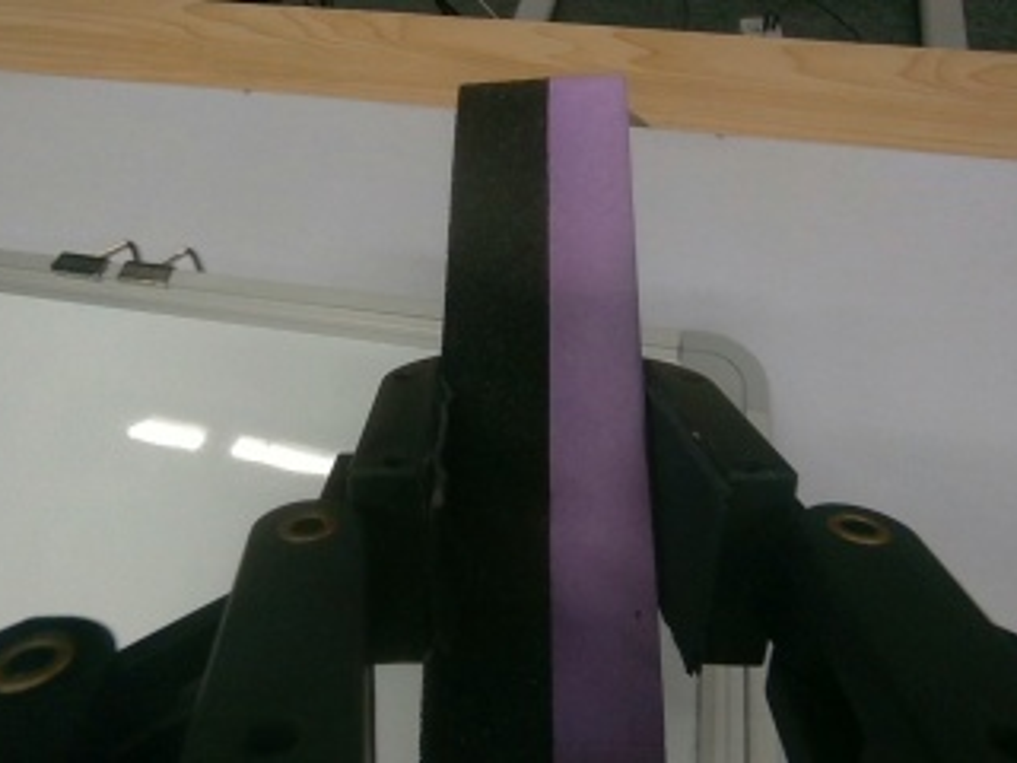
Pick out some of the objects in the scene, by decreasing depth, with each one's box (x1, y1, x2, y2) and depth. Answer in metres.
1. black metal clip: [51, 242, 143, 280], 0.237 m
2. black metal clip: [118, 248, 203, 286], 0.233 m

